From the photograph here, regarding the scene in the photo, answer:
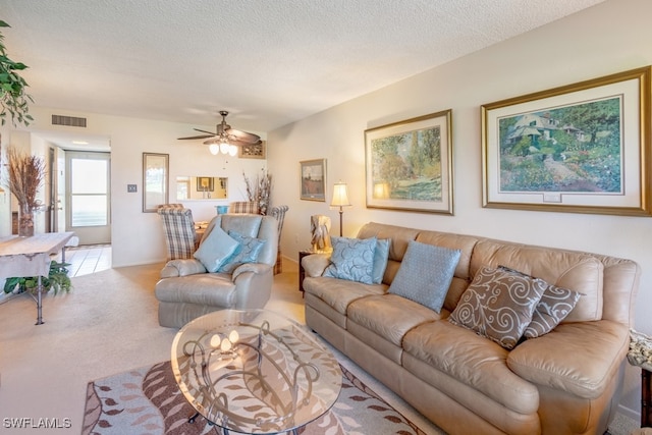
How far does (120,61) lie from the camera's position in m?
2.88

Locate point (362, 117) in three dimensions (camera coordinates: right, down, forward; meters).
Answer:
(0.45, -1.24, 3.94)

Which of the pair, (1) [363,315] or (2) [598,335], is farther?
(1) [363,315]

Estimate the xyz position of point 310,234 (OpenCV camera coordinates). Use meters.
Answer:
(-0.26, 0.28, 5.11)

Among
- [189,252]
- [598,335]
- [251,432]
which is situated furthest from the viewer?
[189,252]

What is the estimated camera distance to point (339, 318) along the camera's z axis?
8.07 ft

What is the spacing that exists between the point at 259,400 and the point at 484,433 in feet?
3.58

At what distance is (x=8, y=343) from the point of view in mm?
2646

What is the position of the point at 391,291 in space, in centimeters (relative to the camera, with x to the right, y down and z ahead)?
(53, 60, 254)

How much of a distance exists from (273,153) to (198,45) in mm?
3632

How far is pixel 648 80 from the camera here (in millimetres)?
1804

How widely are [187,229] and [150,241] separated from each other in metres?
1.77

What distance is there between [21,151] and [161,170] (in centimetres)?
192

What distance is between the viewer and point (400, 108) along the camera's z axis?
3408 millimetres

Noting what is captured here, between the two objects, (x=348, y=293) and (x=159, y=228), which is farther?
(x=159, y=228)

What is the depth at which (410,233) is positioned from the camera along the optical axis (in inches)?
115

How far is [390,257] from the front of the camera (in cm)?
299

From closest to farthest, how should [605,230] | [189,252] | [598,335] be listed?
[598,335] → [605,230] → [189,252]

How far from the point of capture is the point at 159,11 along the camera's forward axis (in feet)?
6.86

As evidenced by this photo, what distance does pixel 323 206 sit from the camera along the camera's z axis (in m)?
4.81

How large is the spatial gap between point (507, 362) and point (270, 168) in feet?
17.9

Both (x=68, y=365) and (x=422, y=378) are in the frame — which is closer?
(x=422, y=378)

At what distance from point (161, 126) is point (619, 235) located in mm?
6009
